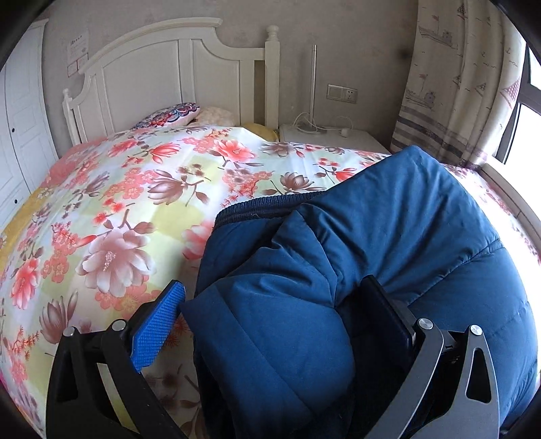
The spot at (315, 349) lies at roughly 0.078 m from the camera.
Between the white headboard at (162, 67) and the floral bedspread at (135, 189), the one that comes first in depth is the floral bedspread.
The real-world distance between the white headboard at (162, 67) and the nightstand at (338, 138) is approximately 0.978 m.
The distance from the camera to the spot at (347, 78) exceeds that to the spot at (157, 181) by 0.600 m.
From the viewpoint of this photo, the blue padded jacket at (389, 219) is 0.125 m away.
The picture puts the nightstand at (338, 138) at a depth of 0.889 m.
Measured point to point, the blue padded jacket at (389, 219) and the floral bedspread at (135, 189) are 0.276 m apart.
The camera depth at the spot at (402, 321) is 0.067 m.
